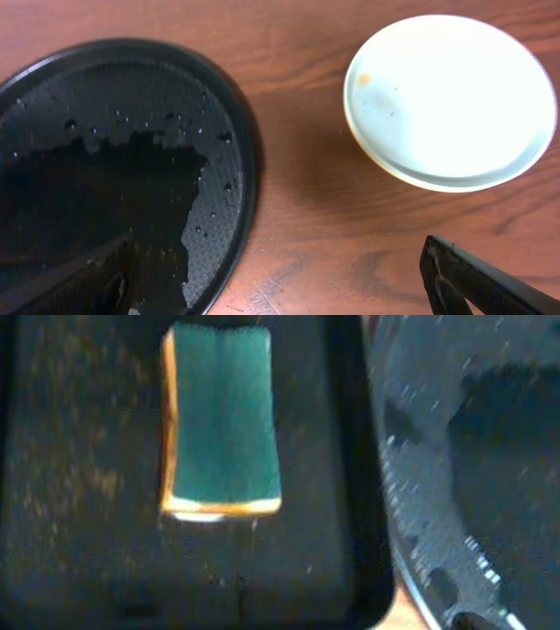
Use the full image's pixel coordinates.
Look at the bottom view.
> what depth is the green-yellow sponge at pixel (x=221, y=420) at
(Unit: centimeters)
27 cm.
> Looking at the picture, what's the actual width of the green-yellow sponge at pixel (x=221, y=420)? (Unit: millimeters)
54 mm.
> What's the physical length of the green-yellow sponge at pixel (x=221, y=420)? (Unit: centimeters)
9 cm.
